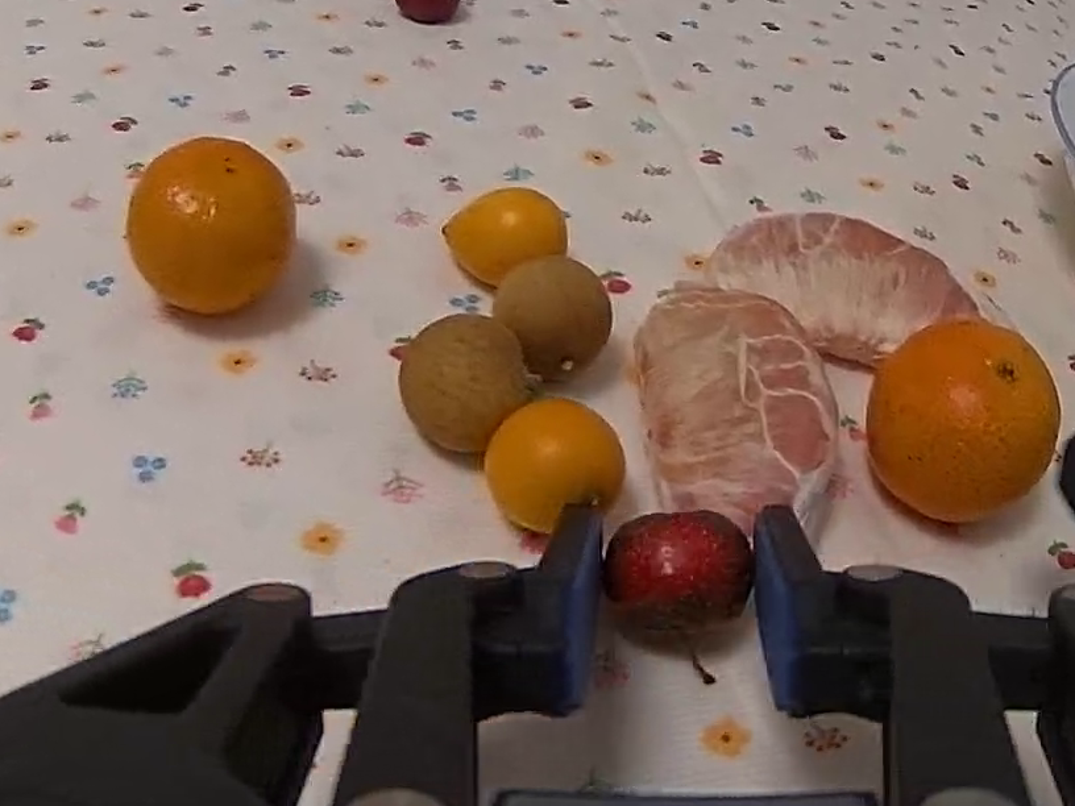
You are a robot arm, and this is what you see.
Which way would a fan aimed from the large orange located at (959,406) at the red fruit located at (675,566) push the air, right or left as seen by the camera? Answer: Left.
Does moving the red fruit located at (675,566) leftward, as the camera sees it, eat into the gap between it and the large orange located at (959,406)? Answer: No.
